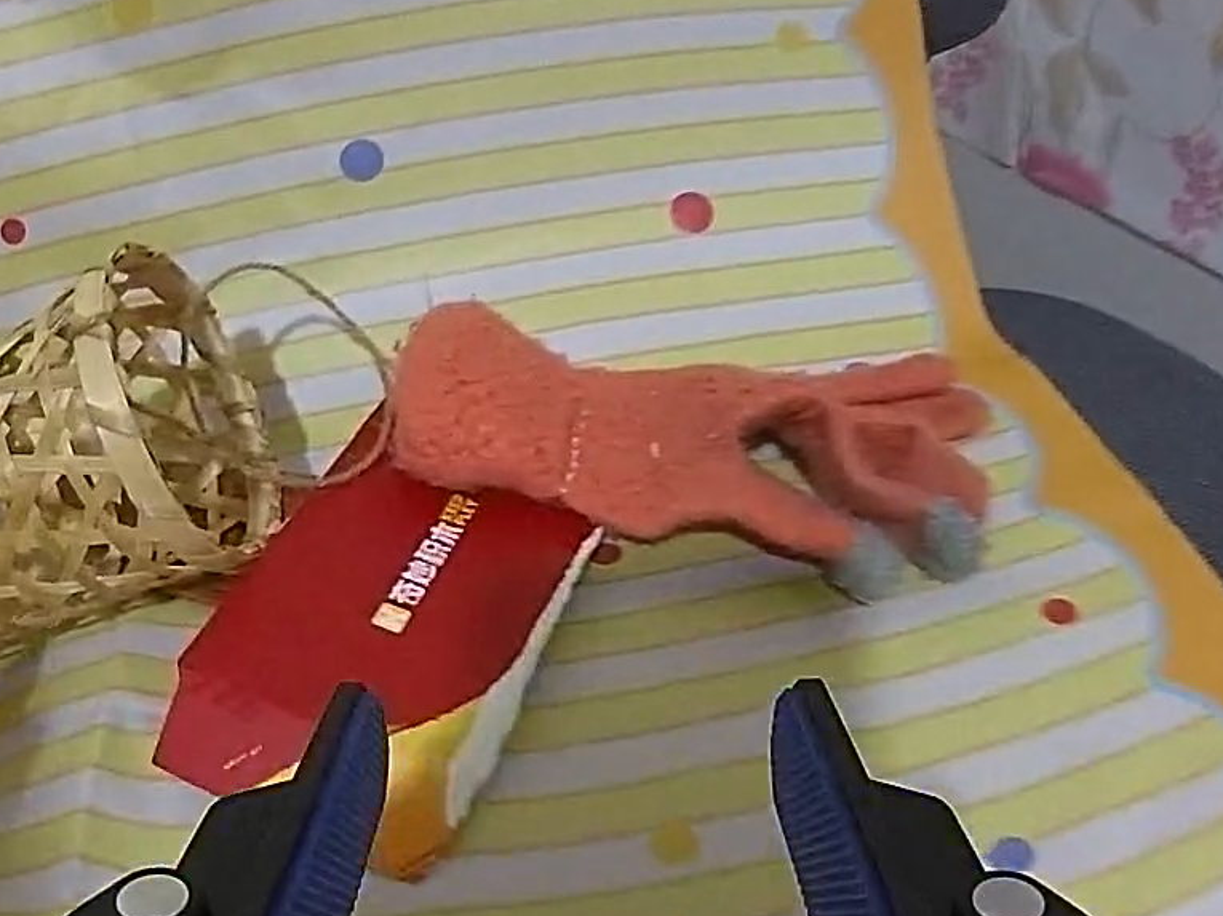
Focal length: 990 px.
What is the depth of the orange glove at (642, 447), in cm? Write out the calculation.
Physical size ≈ 16.3 cm
Endpoints: (392, 419), (987, 487)
Size in the image = √((987 − 392)² + (487 − 419)²) = 599 px
Distance from the camera = focal length × physical size / size in the image = 990 × 16.3 / 599 = 26.9 cm
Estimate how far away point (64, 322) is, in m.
0.227
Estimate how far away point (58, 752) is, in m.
0.222
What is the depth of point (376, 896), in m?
0.192
